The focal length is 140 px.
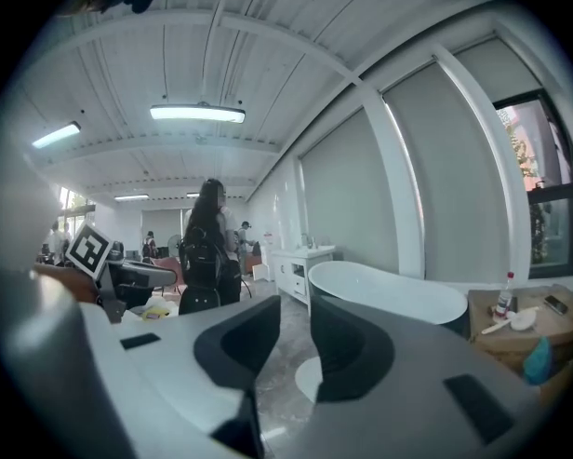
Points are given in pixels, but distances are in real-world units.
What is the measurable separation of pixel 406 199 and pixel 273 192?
2955 millimetres

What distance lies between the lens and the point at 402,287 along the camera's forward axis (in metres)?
0.961

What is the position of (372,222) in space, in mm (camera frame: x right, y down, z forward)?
(986, -73, 1453)

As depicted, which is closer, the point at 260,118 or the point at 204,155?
the point at 260,118

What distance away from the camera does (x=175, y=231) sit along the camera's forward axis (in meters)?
4.242

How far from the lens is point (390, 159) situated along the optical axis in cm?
108.7

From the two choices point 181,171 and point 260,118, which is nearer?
point 260,118

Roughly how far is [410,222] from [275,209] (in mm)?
2822

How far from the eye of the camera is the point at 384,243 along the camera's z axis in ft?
4.373

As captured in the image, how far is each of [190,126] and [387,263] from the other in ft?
11.129

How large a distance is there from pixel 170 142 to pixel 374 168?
9.889ft

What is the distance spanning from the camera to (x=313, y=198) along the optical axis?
238.9 centimetres

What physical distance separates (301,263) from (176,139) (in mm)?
2792

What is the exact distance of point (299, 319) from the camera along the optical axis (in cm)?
154.1

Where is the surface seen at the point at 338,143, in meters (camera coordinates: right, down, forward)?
(0.745, -1.250, 1.779)

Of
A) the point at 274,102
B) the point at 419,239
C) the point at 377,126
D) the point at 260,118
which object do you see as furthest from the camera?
the point at 260,118

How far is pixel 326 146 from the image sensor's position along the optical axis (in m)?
1.997

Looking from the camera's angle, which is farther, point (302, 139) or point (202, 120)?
point (302, 139)

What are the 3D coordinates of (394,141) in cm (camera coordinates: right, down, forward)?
(104.2, -85.7, 100.7)

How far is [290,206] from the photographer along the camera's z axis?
2.778 m

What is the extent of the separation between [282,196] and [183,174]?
283.8 centimetres

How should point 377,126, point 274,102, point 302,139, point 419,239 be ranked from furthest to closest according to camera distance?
point 302,139, point 274,102, point 377,126, point 419,239

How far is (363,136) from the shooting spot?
4.631 feet
